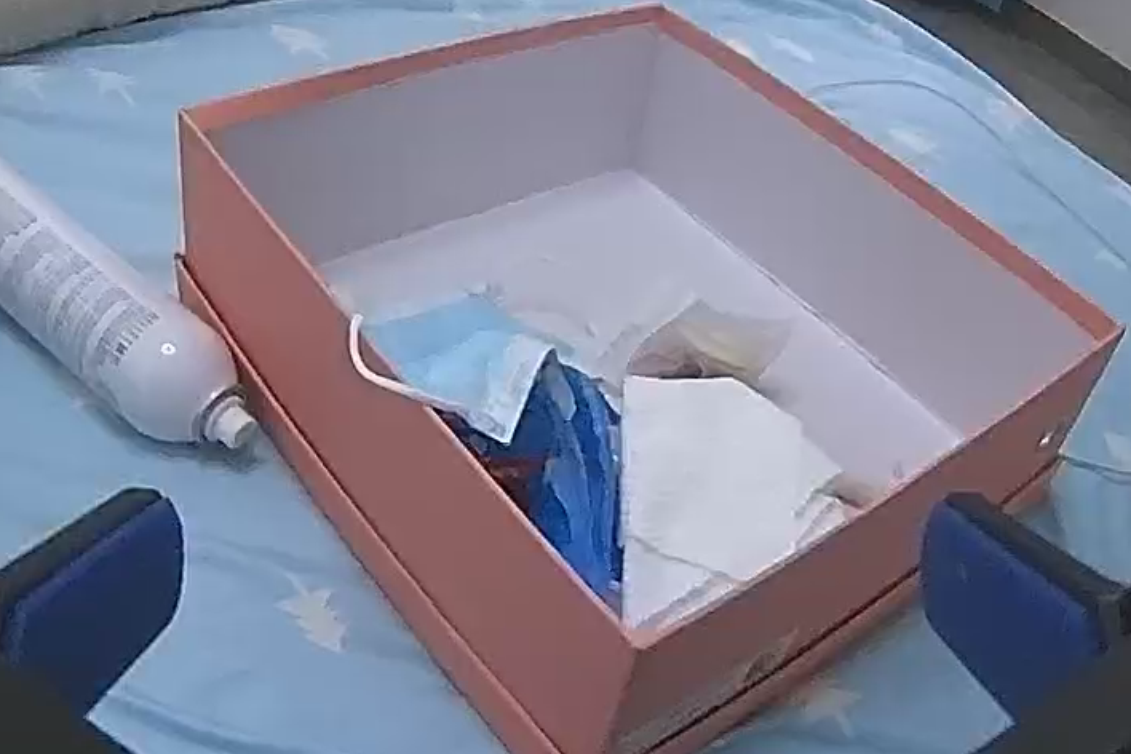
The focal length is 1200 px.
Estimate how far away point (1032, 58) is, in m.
2.38
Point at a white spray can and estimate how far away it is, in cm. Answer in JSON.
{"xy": [64, 286], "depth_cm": 53.0}
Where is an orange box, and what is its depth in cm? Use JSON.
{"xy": [588, 165], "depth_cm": 74.0}
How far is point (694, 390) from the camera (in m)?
0.55
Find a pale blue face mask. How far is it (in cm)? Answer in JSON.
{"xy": [464, 358], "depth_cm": 49.7}
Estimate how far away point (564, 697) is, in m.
0.39
